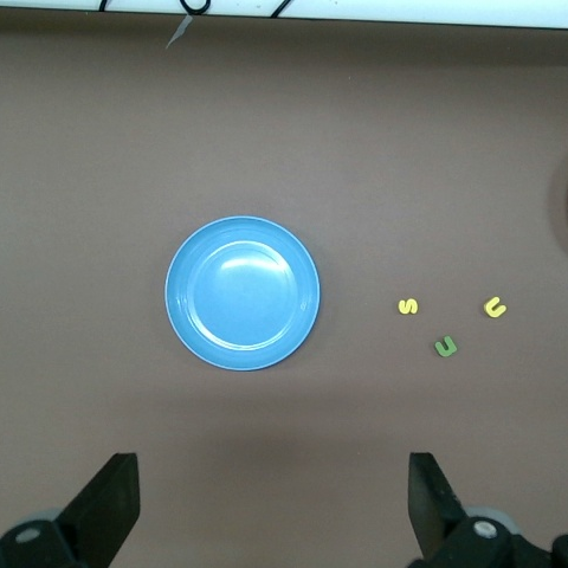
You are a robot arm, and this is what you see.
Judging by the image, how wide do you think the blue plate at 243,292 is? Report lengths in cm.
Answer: Close to 19.8 cm.
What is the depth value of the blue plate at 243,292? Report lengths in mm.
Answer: Approximately 603 mm.
